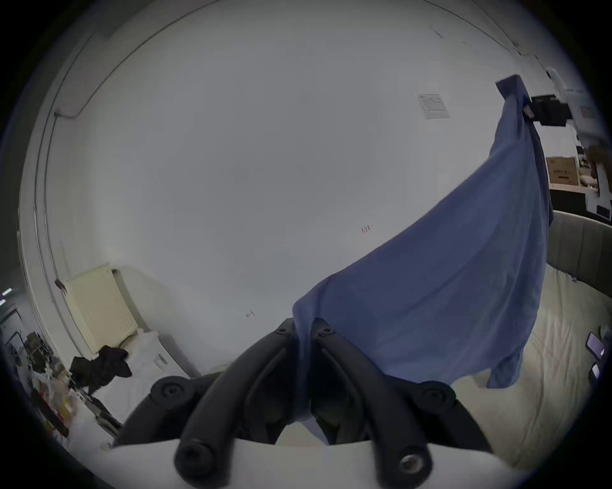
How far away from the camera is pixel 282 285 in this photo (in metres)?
0.781

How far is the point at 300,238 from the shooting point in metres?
0.744

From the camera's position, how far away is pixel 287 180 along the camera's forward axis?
695mm

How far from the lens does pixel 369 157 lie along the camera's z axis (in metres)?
0.686

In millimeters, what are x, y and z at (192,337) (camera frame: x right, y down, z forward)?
(-671, 542, 833)

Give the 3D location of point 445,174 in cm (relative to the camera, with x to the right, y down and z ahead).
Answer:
(72.1, -36.7, 70.7)

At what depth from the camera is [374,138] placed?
669mm

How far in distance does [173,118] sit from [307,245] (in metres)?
0.939

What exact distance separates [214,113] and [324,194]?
641mm

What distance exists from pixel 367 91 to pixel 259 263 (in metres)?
0.952

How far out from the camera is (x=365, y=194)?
0.718 m

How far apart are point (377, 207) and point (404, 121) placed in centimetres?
47.2

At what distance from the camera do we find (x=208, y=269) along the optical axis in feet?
2.478

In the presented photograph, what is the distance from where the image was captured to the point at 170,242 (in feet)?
2.365

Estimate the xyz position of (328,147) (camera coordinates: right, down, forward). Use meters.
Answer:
(0.092, -0.406, 0.673)

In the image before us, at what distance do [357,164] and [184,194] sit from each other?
0.775 m

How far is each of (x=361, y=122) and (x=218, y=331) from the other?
1242mm

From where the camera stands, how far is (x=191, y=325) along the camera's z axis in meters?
0.816
